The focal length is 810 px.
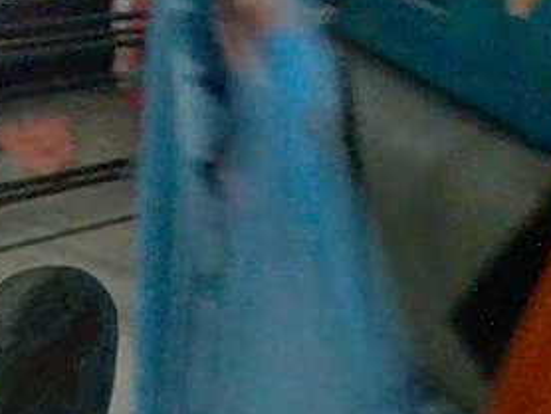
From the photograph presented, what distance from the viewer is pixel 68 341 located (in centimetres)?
8.5

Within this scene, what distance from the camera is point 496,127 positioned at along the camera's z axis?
922 mm

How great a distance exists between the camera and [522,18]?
856 mm

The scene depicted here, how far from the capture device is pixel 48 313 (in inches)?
3.38

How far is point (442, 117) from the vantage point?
3.185 feet

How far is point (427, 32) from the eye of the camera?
3.191 ft

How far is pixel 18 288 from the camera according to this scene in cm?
9.1

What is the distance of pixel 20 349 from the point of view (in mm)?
78
